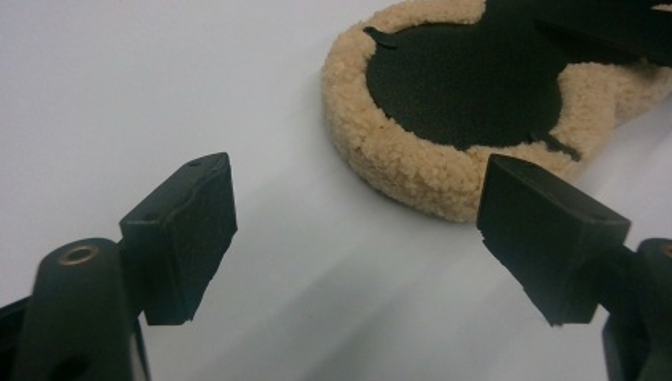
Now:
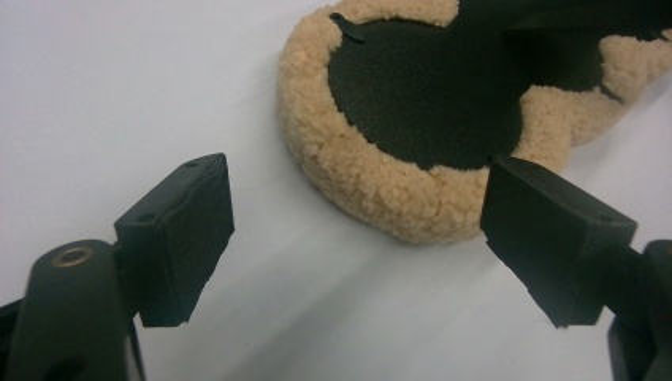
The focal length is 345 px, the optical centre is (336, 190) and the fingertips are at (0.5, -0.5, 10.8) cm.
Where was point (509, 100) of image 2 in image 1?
[546, 81]
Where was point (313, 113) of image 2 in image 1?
[354, 111]
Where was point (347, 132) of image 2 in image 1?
[386, 124]
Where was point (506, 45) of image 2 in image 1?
[539, 31]
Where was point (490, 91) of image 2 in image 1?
[524, 75]
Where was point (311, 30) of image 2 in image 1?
[347, 44]
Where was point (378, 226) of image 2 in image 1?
[423, 208]
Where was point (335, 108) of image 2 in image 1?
[373, 106]
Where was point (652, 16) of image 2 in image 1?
out of view
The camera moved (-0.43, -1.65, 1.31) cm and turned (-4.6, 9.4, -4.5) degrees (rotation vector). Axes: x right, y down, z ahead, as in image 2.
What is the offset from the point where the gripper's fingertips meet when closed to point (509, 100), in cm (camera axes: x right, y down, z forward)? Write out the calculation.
Match in image 1: (546, 81)
Lens distortion: small
Corrected for the turn = (546, 81) rotated by (4.6, -9.4, 4.5) degrees = (487, 74)
Disparity in y = 74 - 100 = -26 px
Pixels from centre = 74 - 190 = -116 px
Depth = (focal length · move down - pixels from centre · move ahead) / disparity = (345 · (-1.65) - (-116) · 1.31) / (-26) = (-569.25 - (-151.96)) / (-26) = -417.29 / (-26) = 16.0 cm
Right of the camera = (x - centre x) · depth / focal length = (509 - 336) · 16.0 / 345 = 8.0 cm
Down from the camera = (y - centre y) · depth / focal length = (100 - 190) · 16.0 / 345 = -4.2 cm
Offset = (right, down, depth) - fingertips = (8.0, -4.2, 16.0) - (0.5, -0.5, 10.8) = (7.5, -3.7, 5.2) cm
Between the fingers? no
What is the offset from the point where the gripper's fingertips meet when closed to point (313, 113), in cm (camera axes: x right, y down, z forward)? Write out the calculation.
Match in image 1: (354, 111)
Lens distortion: small
Corrected for the turn = (354, 111) rotated by (4.6, -9.4, 4.5) degrees = (304, 80)
Disparity in y = 80 - 113 = -33 px
Pixels from centre = 80 - 190 = -110 px
Depth = (focal length · move down - pixels from centre · move ahead) / disparity = (345 · (-1.65) - (-110) · 1.31) / (-33) = (-569.25 - (-144.1)) / (-33) = -425.15 / (-33) = 12.9 cm
Right of the camera = (x - centre x) · depth / focal length = (313 - 336) · 12.9 / 345 = -0.9 cm
Down from the camera = (y - centre y) · depth / focal length = (113 - 190) · 12.9 / 345 = -2.9 cm
Offset = (right, down, depth) - fingertips = (-0.9, -2.9, 12.9) - (0.5, -0.5, 10.8) = (-1.4, -2.4, 2.1) cm
Between the fingers? no
